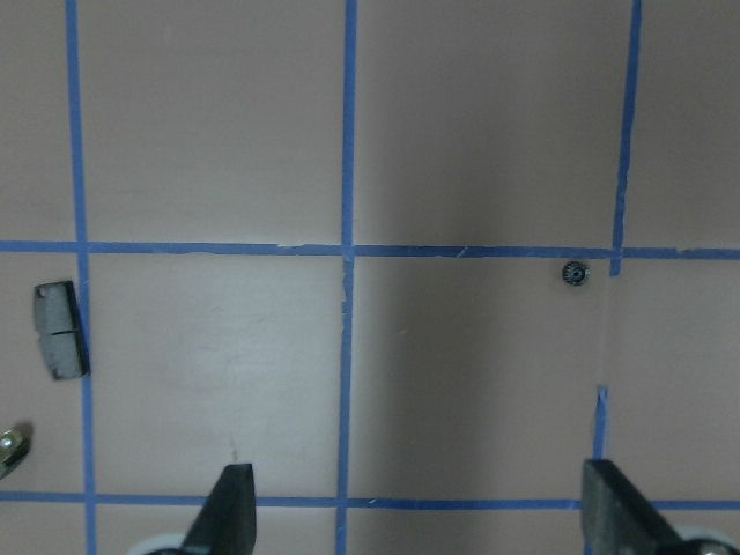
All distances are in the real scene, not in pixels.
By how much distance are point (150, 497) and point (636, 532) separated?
19.92 inches

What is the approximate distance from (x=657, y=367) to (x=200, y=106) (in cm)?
47.5

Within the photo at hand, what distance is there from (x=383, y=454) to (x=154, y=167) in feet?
1.101

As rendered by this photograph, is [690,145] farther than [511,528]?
No

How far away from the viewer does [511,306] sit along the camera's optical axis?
49.0 cm

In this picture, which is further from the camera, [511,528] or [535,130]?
[511,528]

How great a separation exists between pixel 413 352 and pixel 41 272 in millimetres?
346

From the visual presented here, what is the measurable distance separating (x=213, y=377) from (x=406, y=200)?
9.49 inches

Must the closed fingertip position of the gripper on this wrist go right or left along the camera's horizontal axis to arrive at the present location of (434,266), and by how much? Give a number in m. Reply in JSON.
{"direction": "right", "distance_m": 0.043}

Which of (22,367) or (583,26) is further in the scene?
(22,367)

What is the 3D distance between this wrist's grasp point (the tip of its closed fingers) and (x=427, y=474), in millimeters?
375

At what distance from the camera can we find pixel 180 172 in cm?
47.3

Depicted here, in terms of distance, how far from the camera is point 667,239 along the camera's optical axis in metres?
0.482

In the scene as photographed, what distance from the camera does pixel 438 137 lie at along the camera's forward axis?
47.0 cm

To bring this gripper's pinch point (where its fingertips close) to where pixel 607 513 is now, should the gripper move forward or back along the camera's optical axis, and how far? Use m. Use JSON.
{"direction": "back", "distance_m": 0.032}

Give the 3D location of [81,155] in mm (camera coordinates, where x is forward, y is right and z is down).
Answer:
(471, -257, -109)

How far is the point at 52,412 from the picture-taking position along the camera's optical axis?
1.646ft

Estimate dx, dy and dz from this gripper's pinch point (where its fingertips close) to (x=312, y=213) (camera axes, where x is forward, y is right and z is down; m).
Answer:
(0.318, -0.066, -0.117)

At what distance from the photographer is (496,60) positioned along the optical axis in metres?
0.461

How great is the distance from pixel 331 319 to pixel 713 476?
39.7 centimetres

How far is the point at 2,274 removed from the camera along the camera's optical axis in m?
0.485

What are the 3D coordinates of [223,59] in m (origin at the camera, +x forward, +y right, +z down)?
(0.461, -0.128, -0.189)

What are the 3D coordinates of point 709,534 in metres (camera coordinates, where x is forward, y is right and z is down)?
(0.521, 0.329, 0.249)

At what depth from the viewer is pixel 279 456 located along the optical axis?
0.508 metres

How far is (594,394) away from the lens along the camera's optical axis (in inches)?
19.74
